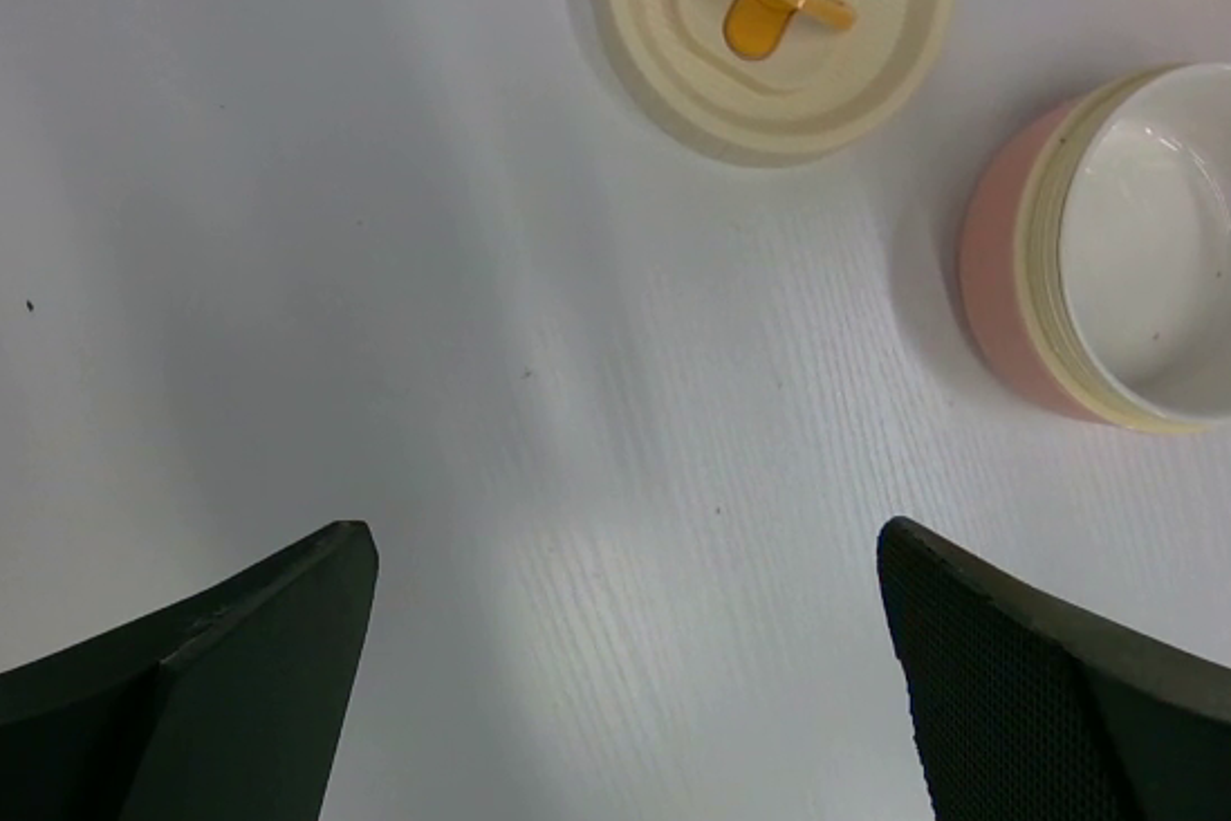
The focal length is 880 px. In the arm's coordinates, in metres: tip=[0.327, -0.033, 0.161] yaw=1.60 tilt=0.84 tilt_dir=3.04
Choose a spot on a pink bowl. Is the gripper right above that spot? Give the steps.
Pink bowl: pixel (1162, 252)
Where the gripper would land: (559, 473)
Gap right in the picture ≈ 0.210 m
Gap up in the picture ≈ 0.075 m
Picture right, in the arm's axes = (cos(yaw), sin(yaw)) = (cos(1.60), sin(1.60)) = (-0.029, 1.000)
Picture up, in the arm's axes = (-sin(yaw), cos(yaw)) = (-1.000, -0.029)
Move = gap right · picture right + gap up · picture up = 0.210 · (-0.029, 1.000) + 0.075 · (-1.000, -0.029) = (-0.081, 0.208) m
New position = tip + move = (0.327, -0.033) + (-0.081, 0.208) = (0.246, 0.175) m
Distance to move = √((-0.081)² + 0.208²) = 0.223 m
Lined up (within 0.02 m)? 0.223 ≥ 0.02, so no
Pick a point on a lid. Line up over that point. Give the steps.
Lid: pixel (770, 14)
Where the gripper would land: (559, 473)
Gap right in the picture ≈ 0.064 m
Gap up in the picture ≈ 0.142 m
Picture right, in the arm's axes = (cos(yaw), sin(yaw)) = (cos(1.60), sin(1.60)) = (-0.029, 1.000)
Picture up, in the arm's axes = (-sin(yaw), cos(yaw)) = (-1.000, -0.029)
Move = gap right · picture right + gap up · picture up = 0.064 · (-0.029, 1.000) + 0.142 · (-1.000, -0.029) = (-0.144, 0.060) m
New position = tip + move = (0.327, -0.033) + (-0.144, 0.060) = (0.183, 0.027) m
Distance to move = √((-0.144)² + 0.060²) = 0.156 m
Lined up before moving (within 0.02 m)? 0.156 ≥ 0.02, so no
